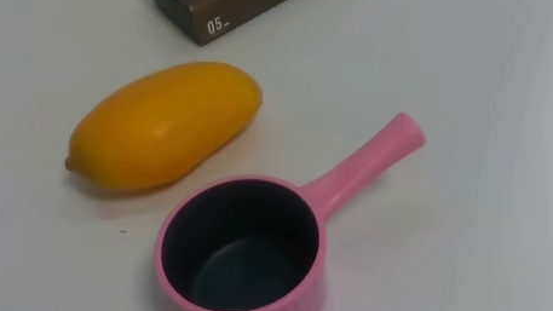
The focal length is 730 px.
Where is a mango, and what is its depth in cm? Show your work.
Pixel: (157, 126)
Edge pixels: (89, 180), (234, 67)
Span in the image = sqrt((234 - 89)^2 + (180 - 67)^2) = 184 px
True span: about 11.1 cm
Distance = focal length * true span / span in the image = 730 * 11.1 / 184 = 44.0 cm
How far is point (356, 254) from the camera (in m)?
0.422
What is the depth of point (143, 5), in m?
0.559
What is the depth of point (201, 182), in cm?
45.9
